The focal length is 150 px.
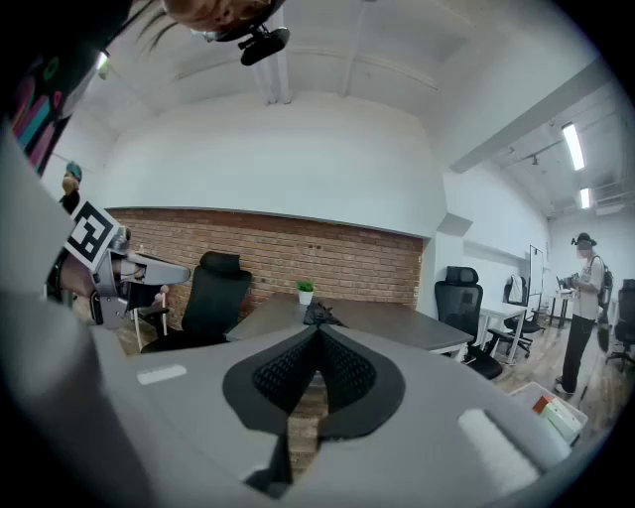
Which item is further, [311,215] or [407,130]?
[407,130]

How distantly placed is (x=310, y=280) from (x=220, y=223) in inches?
39.42

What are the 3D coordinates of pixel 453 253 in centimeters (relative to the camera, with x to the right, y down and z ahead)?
(128.3, 2.7, 115.0)

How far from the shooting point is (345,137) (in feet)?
4.054

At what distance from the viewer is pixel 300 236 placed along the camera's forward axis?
50.85 inches

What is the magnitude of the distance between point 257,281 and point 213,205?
2.560ft

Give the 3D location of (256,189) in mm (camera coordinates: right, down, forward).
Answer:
(-540, -524, 1157)

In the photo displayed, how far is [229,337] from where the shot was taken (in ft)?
1.424

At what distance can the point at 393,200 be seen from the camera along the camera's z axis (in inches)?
47.64

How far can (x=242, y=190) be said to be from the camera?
1.150 meters

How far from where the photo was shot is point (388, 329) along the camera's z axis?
67.2 centimetres

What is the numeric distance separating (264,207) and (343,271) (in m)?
0.859

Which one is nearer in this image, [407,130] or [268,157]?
[268,157]

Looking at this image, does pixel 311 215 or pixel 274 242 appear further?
pixel 274 242

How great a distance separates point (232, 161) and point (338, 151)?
997 mm

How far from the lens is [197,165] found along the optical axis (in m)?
1.141

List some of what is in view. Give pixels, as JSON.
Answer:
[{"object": "umbrella", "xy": [320, 314]}]

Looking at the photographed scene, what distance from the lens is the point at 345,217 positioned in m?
1.180
